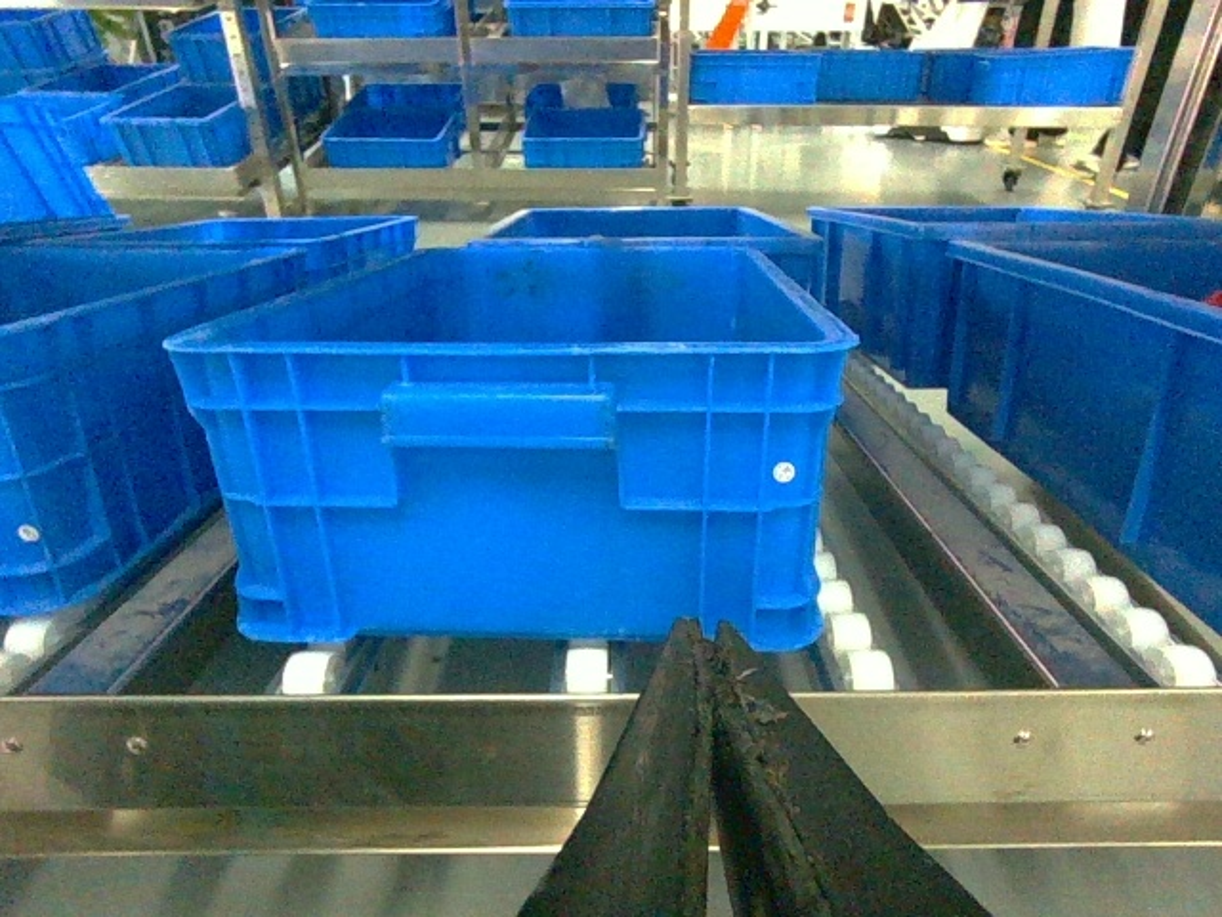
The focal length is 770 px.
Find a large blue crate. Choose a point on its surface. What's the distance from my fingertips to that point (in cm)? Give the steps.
Where the fingertips would meet: pixel (694, 650), depth ≈ 10.1 cm
Large blue crate: pixel (516, 440), depth ≈ 33.4 cm
Forward = object depth - fingertip depth = 33.4 - 10.1 = 23.3 cm
Right of the fingertips ≈ -5.7 cm
Down from the fingertips ≈ -3.9 cm
Straight-line distance = √(forward² + right² + down²) = √(23.3² + (-5.7)² + (-3.9)²) = 24.3 cm
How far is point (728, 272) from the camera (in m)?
0.723
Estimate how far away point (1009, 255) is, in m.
0.645
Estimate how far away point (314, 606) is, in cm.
39.6
